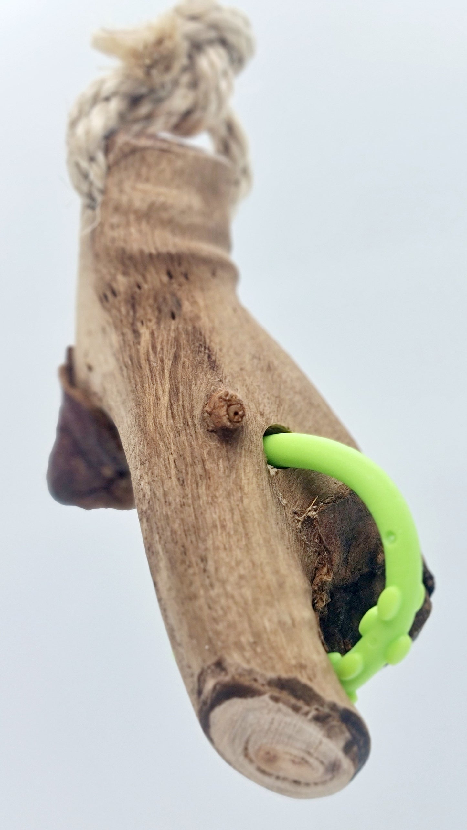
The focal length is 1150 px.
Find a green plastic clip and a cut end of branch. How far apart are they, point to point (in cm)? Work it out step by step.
Green plastic clip: pixel (396, 547), depth ≈ 23.3 cm
Cut end of branch: pixel (282, 732), depth ≈ 22.0 cm
Difference in the image plane ≈ 4.1 cm
Depth difference = 23.3 - 22.0 = 1.3 cm
Total distance = √(difference in the image plane² + depth difference²) = √(4.1² + 1.3²) = 4.3 cm
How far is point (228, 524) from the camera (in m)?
0.24
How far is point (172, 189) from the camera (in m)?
0.31
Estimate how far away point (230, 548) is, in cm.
23.6
